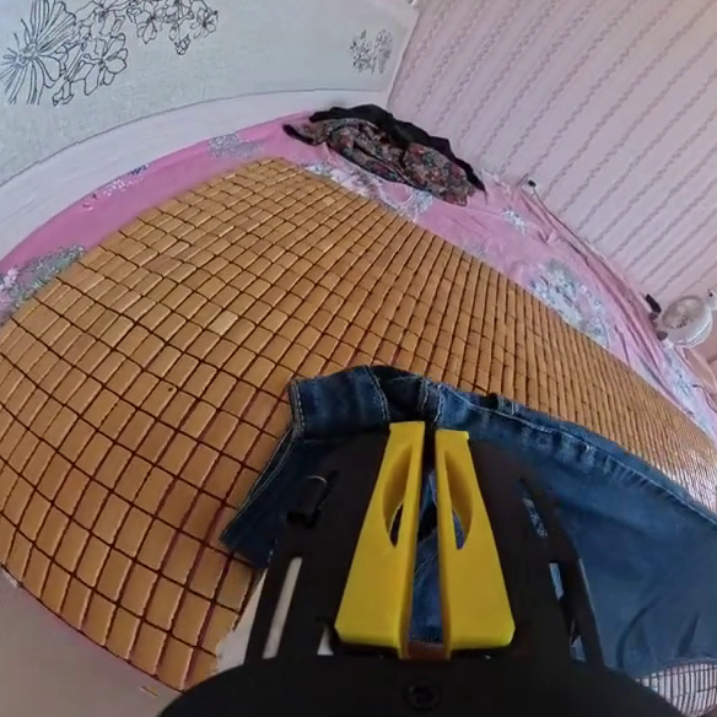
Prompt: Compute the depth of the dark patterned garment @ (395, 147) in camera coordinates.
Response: 107.8 centimeters or so.

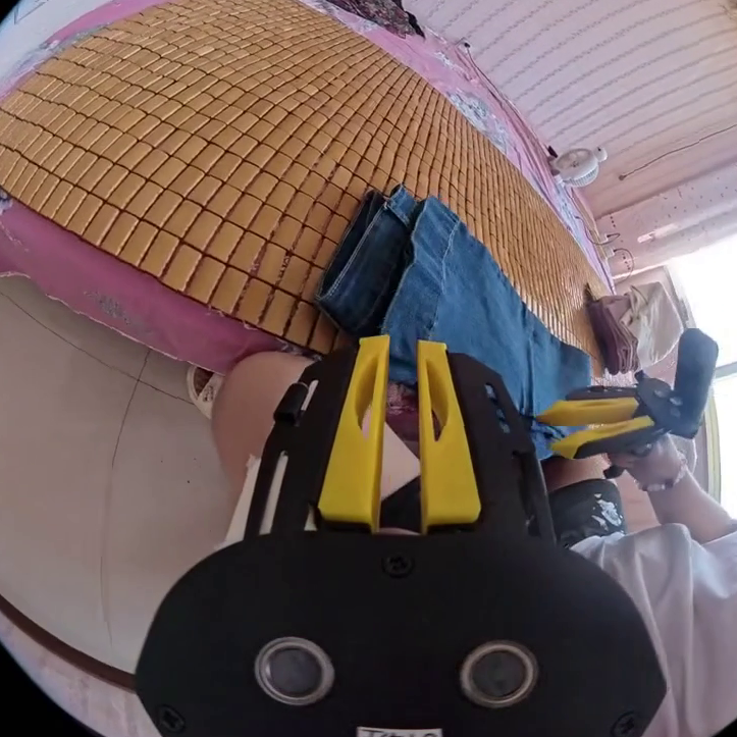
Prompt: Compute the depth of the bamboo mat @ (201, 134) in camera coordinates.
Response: 26.0 centimeters or so.

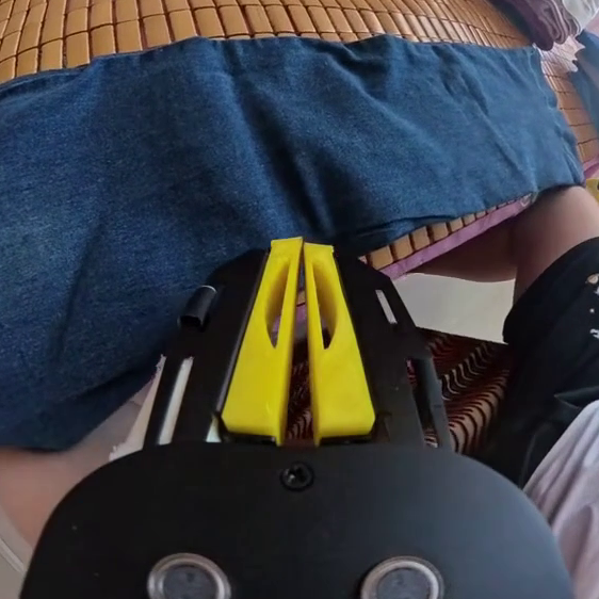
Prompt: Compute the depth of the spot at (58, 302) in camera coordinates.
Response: 16.3 centimeters or so.

